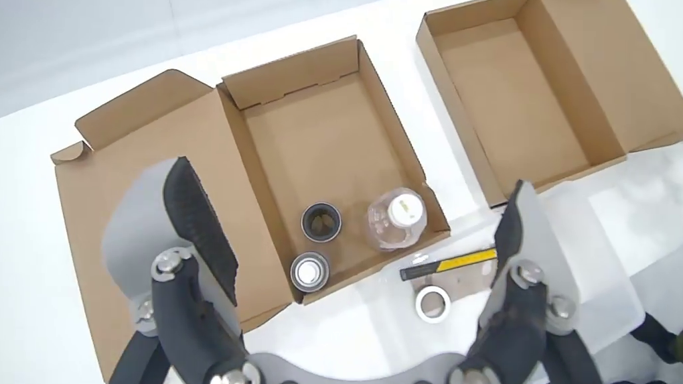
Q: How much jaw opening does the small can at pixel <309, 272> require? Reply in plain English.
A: Measured across, the small can at pixel <309, 272> comes to 4.3 centimetres.
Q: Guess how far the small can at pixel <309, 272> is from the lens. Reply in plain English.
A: The distance between the camera and the small can at pixel <309, 272> comes out to 35.6 centimetres.
